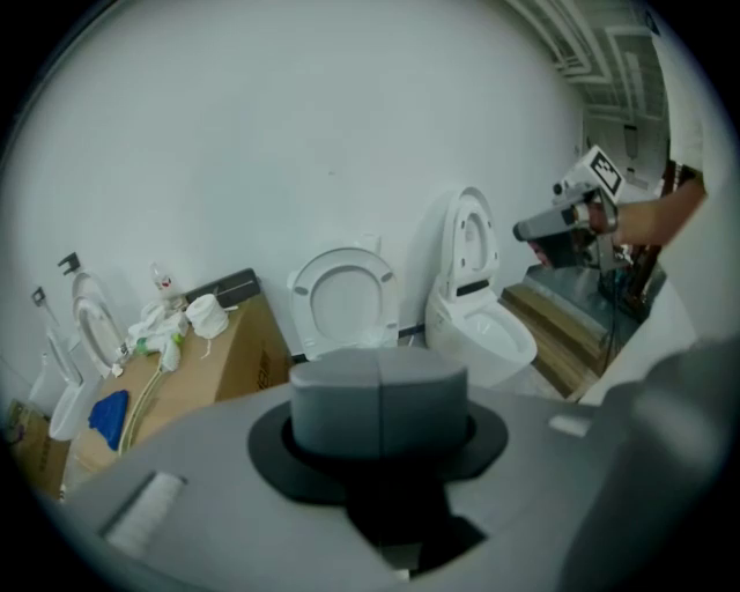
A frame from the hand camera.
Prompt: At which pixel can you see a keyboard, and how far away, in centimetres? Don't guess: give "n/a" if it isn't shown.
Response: n/a

